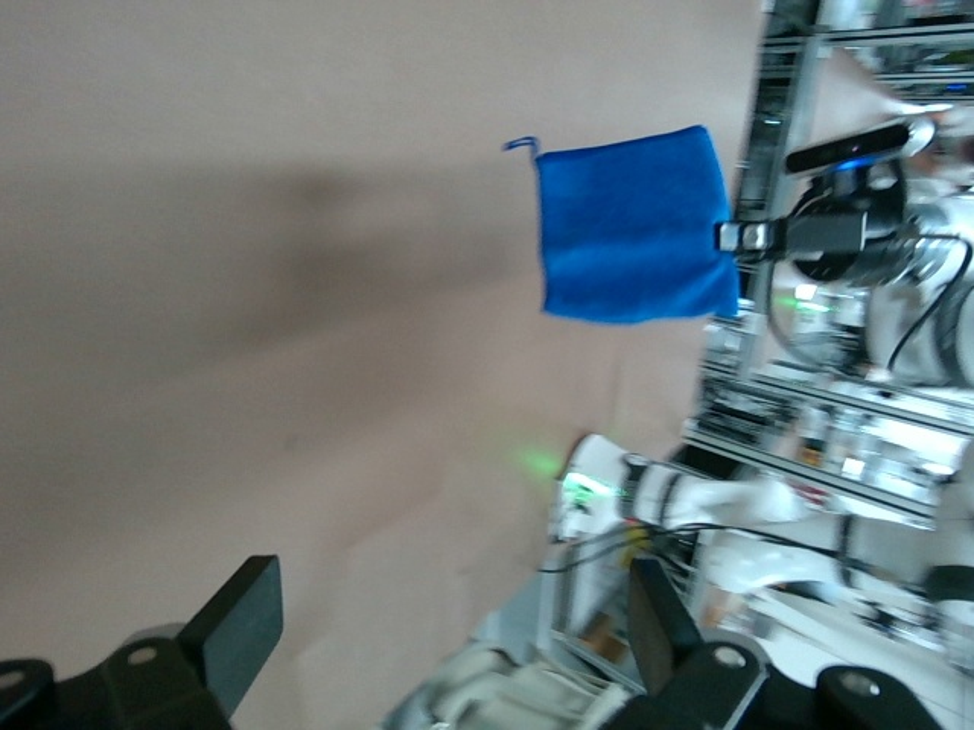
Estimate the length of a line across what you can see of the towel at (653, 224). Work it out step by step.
Real span ≈ 14.5 cm
Endpoints: (541, 233), (728, 218)
Span in the image = √((728 − 541)² + (233 − 218)²) = 188 px
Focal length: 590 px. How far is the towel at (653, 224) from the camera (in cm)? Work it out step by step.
Depth = focal length × real span ÷ span in the image = 590 × 14.5 ÷ 188 = 45.5 cm
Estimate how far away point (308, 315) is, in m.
0.598
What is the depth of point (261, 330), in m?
0.559
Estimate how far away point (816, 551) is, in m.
0.848
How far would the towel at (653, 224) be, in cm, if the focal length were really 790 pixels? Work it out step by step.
Depth = focal length × real span ÷ span in the image = 790 × 14.5 ÷ 188 = 60.9 cm
